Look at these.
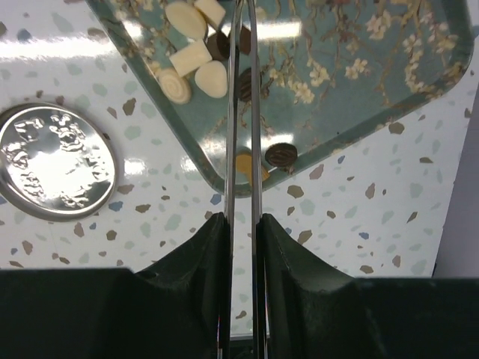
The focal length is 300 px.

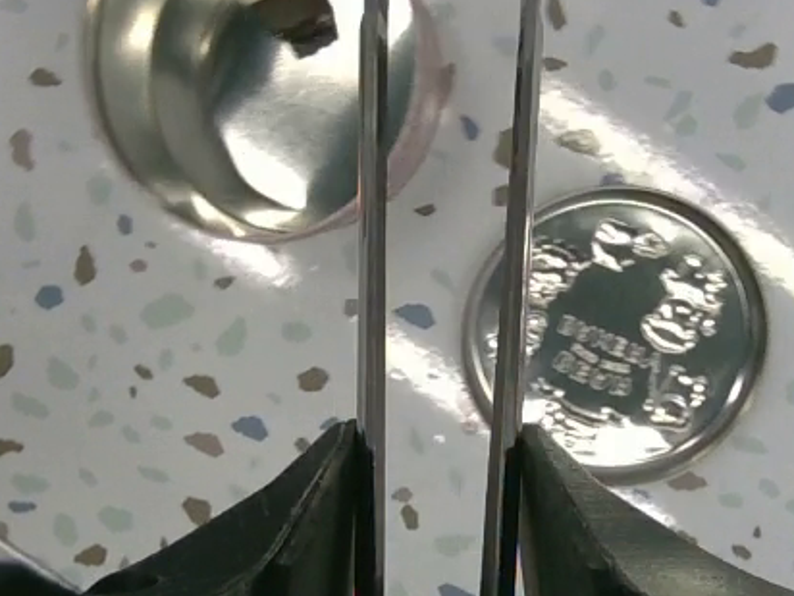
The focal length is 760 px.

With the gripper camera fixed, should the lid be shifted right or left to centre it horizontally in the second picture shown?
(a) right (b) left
(b) left
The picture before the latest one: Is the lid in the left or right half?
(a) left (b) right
(a) left
